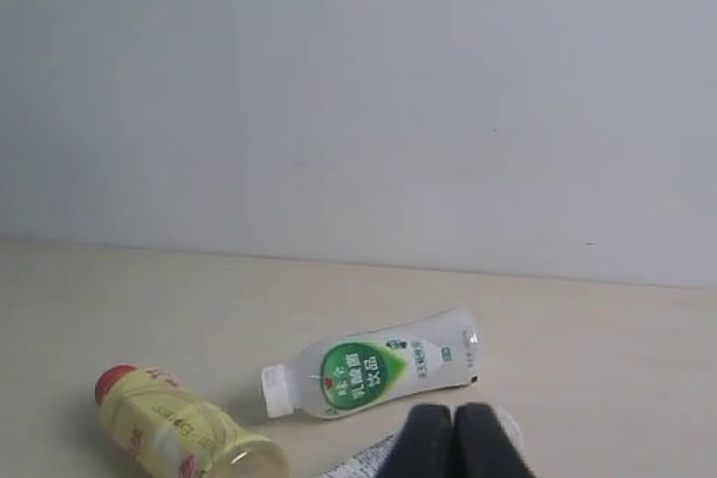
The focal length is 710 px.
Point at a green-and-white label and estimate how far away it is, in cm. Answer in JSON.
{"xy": [359, 372], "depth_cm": 55.1}
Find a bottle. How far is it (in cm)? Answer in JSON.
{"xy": [183, 438], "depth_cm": 48.2}
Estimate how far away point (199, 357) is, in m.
0.681
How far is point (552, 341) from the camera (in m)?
0.663
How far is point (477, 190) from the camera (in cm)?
75.7
